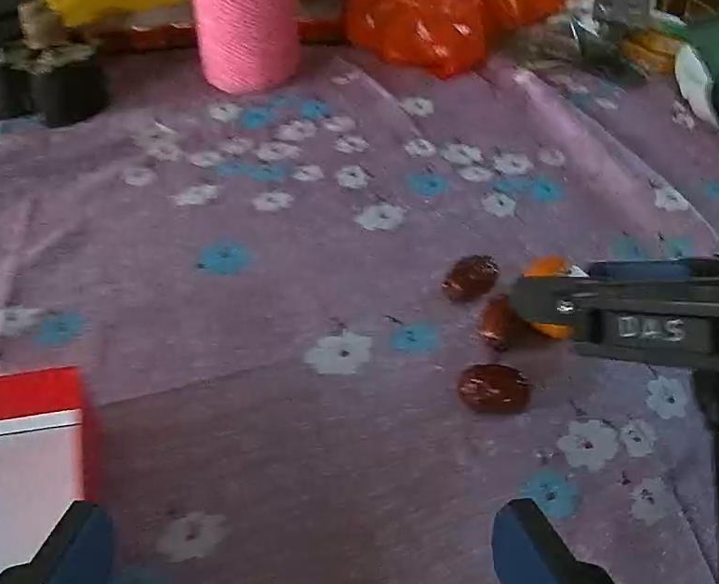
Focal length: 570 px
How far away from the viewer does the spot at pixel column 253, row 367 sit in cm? 23 centimetres
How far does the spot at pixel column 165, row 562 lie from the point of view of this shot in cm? 17 centimetres
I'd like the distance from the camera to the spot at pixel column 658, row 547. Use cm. 17 centimetres
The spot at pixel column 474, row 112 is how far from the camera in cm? 41 centimetres
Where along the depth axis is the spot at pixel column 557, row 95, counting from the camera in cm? 41 centimetres
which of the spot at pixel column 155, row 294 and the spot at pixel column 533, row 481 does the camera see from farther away the spot at pixel column 155, row 294
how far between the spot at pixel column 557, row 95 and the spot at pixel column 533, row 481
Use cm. 32 centimetres
